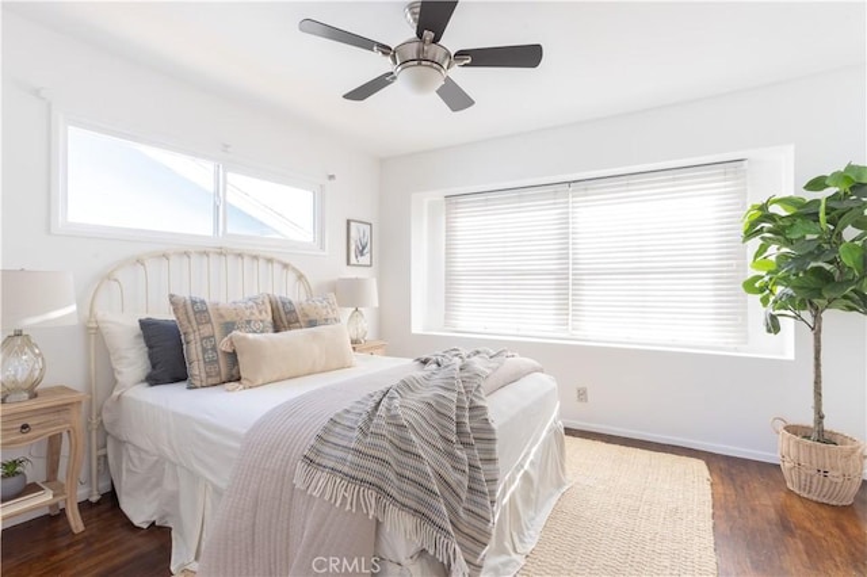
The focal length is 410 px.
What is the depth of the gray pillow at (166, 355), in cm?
224.2
